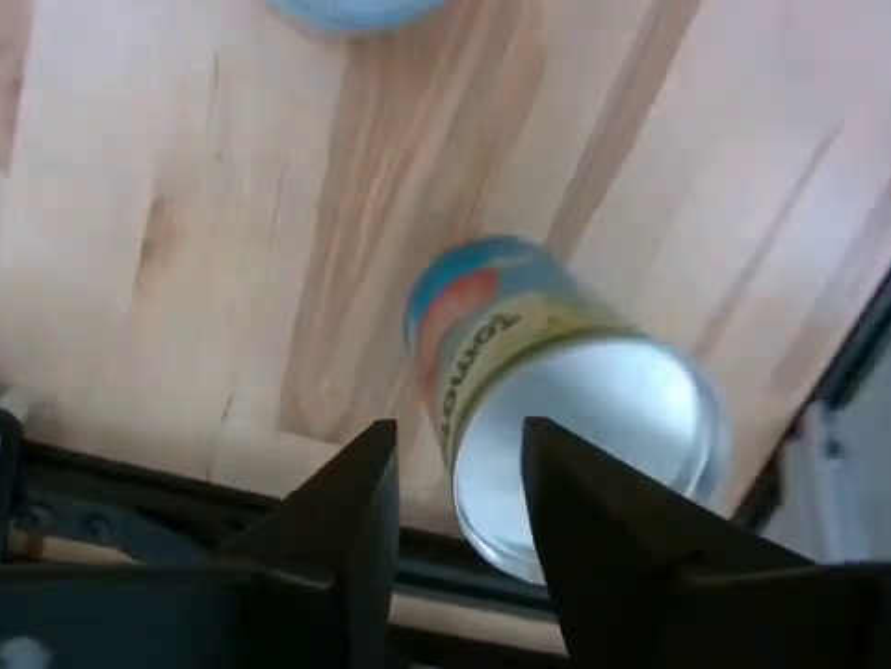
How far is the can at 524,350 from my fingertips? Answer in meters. 0.040
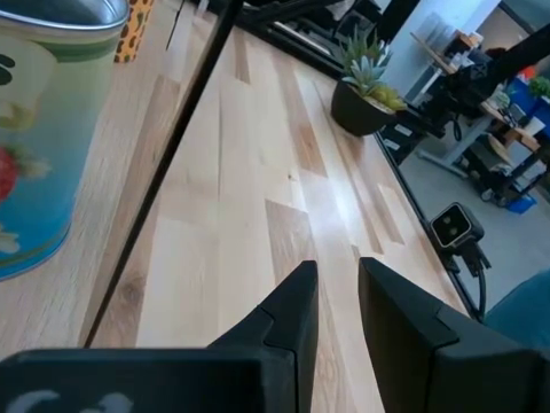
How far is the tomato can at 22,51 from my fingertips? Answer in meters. 0.095
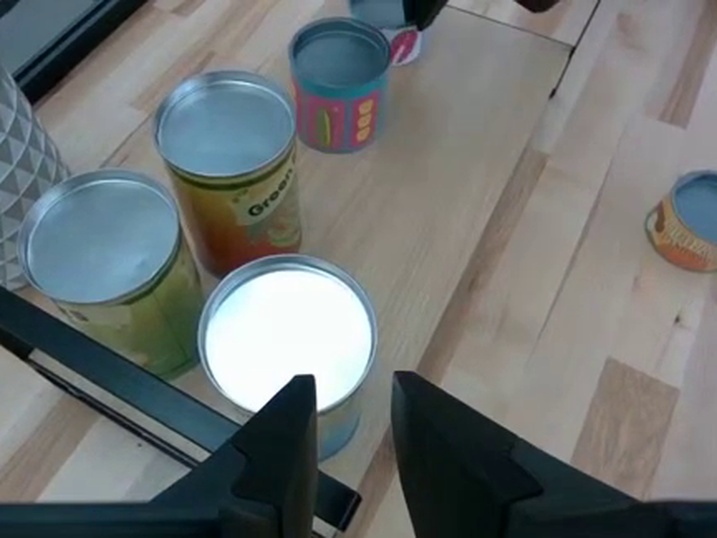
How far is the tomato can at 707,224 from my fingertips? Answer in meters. 0.374
